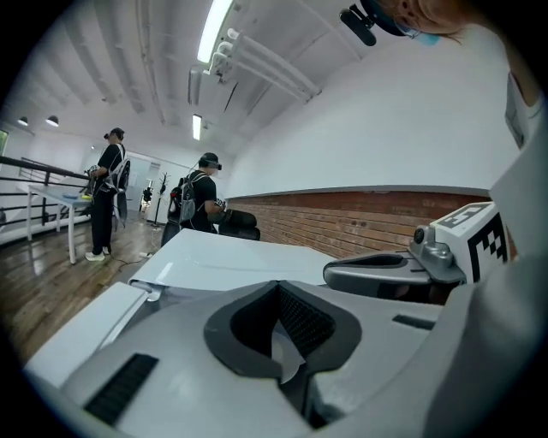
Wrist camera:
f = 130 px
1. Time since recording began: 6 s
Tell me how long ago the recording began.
The recording began 6 seconds ago.
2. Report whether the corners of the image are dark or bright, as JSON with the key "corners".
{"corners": "dark"}
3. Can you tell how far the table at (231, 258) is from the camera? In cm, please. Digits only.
20.6
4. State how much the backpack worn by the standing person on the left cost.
Can't tell from the photo.
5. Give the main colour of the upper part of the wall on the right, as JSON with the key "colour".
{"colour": "white"}
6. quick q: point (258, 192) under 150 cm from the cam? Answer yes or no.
no
